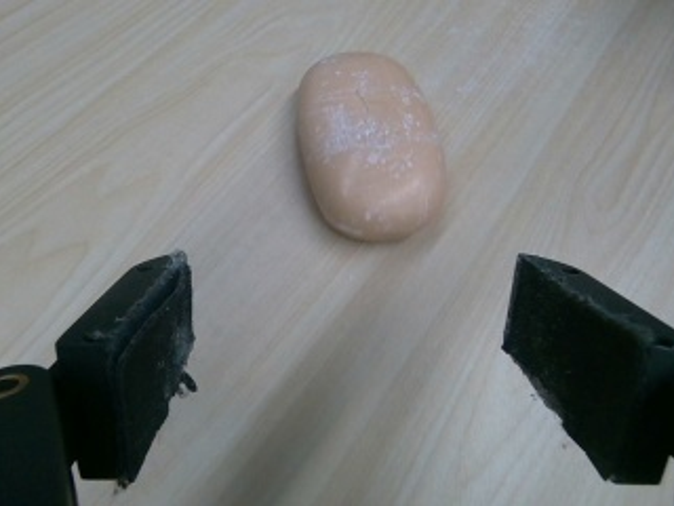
What's the z-distance of the peach soap bar at (x=369, y=144) from the camera?

Approximately 7.1 inches.

Tell me how far into the scene the spot at (x=190, y=479) sits, measured from the camera.

Approximately 5.9 inches.

How far does the camera sit from the spot at (x=83, y=228)?

Approximately 7.2 inches.

